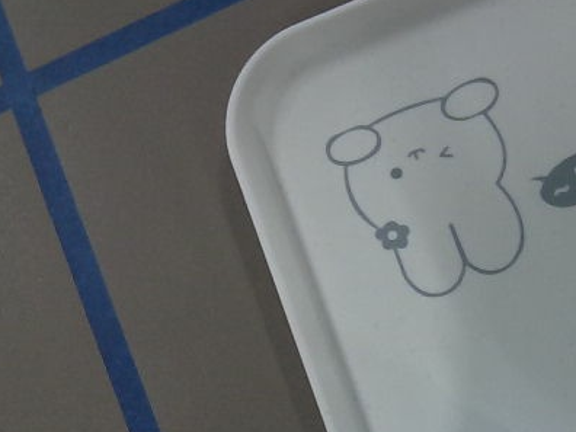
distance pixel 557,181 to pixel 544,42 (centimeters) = 4.7
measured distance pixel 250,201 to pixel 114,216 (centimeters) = 5.3
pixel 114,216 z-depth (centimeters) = 24.2
